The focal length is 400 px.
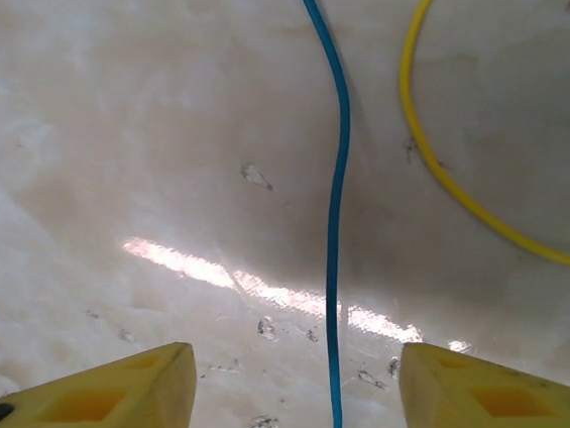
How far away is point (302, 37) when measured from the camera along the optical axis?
11.6 centimetres

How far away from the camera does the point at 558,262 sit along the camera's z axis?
11.4cm

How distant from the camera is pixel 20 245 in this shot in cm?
15.3

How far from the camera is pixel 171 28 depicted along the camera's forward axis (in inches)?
4.87

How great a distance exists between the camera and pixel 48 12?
131 millimetres

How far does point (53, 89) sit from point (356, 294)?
123 mm

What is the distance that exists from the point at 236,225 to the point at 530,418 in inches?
3.74

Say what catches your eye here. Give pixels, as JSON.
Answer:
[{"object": "yellow cable", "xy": [448, 179]}, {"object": "blue cable", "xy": [336, 219]}]

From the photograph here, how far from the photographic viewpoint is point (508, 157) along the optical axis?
111 millimetres

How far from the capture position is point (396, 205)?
0.121 meters

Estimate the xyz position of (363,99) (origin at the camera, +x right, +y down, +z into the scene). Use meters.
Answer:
(0.023, -0.034, 0.116)

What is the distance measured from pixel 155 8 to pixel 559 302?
0.502ft

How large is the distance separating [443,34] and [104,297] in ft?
0.472

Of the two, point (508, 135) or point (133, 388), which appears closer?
point (133, 388)

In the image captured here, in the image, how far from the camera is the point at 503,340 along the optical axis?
0.122m

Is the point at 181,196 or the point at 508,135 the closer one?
the point at 508,135

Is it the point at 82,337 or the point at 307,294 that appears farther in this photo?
the point at 82,337

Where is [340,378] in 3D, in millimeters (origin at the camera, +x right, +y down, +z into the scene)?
(19, 57, 136)
